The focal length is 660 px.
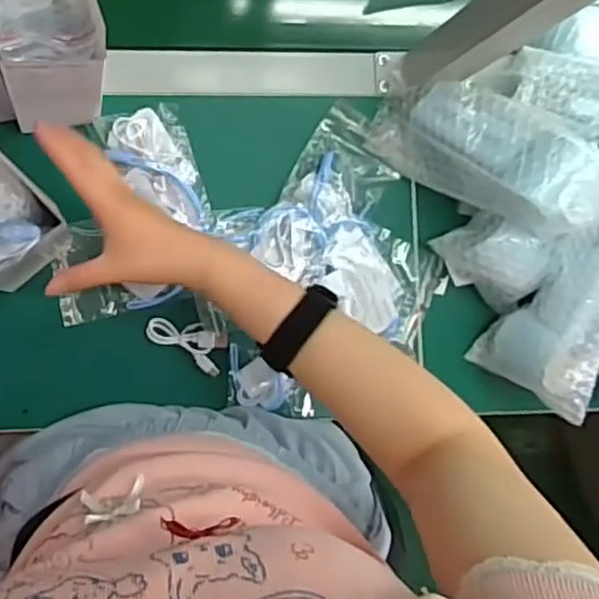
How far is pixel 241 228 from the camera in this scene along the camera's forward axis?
0.58 m

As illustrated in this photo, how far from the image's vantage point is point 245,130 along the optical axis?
594 millimetres

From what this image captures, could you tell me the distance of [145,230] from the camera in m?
0.44

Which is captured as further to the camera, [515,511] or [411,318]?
[411,318]

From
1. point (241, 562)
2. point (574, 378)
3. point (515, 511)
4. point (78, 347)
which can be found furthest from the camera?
point (574, 378)

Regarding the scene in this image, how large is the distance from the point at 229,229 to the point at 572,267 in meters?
0.28

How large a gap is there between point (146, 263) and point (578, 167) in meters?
0.34

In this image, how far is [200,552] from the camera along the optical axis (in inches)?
11.47

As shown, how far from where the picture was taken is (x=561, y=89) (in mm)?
601

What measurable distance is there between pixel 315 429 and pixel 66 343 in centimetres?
22.2

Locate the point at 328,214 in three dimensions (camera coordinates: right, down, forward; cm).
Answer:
(2.1, -7.9, 60.3)

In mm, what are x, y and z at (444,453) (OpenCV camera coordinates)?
(76, 84, 405)

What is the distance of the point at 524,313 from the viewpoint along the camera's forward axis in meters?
0.63

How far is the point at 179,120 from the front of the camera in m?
0.58

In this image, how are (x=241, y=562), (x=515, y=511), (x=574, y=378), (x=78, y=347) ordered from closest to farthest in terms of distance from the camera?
(x=241, y=562) < (x=515, y=511) < (x=78, y=347) < (x=574, y=378)

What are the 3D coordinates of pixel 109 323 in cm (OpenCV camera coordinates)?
(-17.0, 2.0, 56.2)

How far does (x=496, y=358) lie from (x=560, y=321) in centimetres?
7.1

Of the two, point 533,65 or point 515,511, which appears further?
point 533,65

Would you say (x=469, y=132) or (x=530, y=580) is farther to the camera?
(x=469, y=132)

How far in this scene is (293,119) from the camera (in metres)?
0.60

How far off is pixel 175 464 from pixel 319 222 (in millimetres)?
264

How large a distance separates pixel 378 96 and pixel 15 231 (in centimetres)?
38.2

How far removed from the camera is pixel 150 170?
0.55 metres
